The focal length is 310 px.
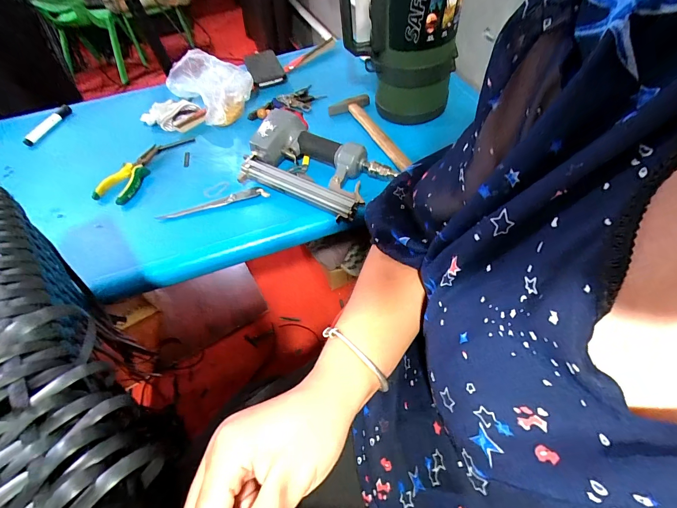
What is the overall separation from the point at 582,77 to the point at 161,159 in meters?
0.679

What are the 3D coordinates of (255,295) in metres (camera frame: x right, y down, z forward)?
(-0.276, 0.138, 1.047)

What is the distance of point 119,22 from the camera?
2.035 metres

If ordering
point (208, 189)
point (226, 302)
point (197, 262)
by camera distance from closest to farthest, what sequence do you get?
1. point (197, 262)
2. point (208, 189)
3. point (226, 302)

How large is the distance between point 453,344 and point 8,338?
0.995 feet

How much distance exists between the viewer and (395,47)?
541 mm

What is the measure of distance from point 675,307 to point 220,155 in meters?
0.672

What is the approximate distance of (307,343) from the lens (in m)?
0.932

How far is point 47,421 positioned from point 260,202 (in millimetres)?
407

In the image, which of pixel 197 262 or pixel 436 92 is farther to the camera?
pixel 436 92

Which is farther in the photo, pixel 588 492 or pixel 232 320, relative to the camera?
pixel 232 320

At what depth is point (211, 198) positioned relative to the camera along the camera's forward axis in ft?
1.825

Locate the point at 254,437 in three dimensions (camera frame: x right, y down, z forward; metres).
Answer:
(-0.051, 0.110, 0.188)

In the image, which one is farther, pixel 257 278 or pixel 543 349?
pixel 257 278

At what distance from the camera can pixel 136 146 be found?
0.681 metres

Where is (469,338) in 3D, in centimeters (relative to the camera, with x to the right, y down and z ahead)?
(8.3, 5.4, 19.8)

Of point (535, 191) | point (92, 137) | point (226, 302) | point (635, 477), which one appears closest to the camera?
point (635, 477)

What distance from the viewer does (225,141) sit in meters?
0.663

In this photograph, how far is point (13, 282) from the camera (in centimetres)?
24.6

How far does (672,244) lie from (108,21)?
2.905 metres

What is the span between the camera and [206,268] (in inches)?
19.16

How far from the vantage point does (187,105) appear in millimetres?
700

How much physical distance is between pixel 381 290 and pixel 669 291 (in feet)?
0.585
